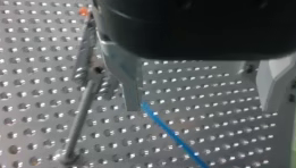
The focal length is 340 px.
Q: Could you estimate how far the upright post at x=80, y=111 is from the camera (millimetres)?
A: 264
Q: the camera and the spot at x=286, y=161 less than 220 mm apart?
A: no
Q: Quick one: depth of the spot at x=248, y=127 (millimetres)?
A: 412
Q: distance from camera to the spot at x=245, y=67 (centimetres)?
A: 47.0
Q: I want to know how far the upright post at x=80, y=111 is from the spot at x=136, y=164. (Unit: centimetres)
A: 10.0
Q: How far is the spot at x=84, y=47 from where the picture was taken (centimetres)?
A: 21.7
